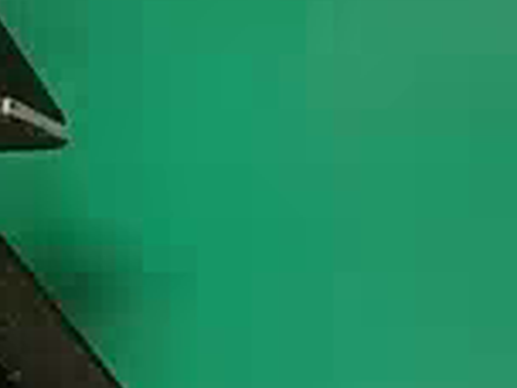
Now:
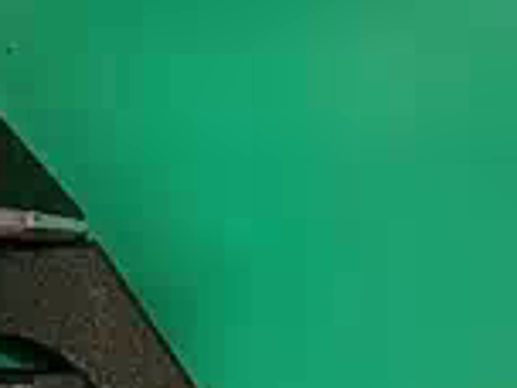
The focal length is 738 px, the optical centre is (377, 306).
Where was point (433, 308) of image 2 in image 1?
[382, 320]
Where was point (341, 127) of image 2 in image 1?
[304, 139]
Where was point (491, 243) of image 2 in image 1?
[443, 260]
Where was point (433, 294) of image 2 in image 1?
[383, 306]
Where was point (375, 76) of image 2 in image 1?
[341, 91]
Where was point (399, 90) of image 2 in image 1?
[364, 106]
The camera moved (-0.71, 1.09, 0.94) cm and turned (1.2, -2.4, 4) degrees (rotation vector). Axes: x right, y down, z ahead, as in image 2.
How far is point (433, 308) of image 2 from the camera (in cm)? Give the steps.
Match in image 1: (382, 320)
Lens distortion: small
With the camera's turn undone = (382, 320) rotated by (-1.2, 2.4, -4) degrees = (414, 334)
Shift in y = 334 - 308 = 26 px
Pixels from centre = 334 - 306 = 28 px
Depth = (focal length * move down - pixels from centre * move ahead) / shift = (738 * 1.09 - 28 * 0.94) / 26 = (804.42 - 26.32) / 26 = 778.1 / 26 = 29.9 cm
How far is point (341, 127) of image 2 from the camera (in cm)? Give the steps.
Match in image 1: (304, 139)
Lens distortion: small
With the camera's turn undone = (304, 139) rotated by (-1.2, 2.4, -4) degrees = (325, 160)
Shift in y = 160 - 127 = 33 px
Pixels from centre = 160 - 306 = -146 px
Depth = (focal length * move down - pixels from centre * move ahead) / shift = (738 * 1.09 - (-146) * 0.94) / 33 = (804.42 - (-137.24)) / 33 = 941.66 / 33 = 28.5 cm
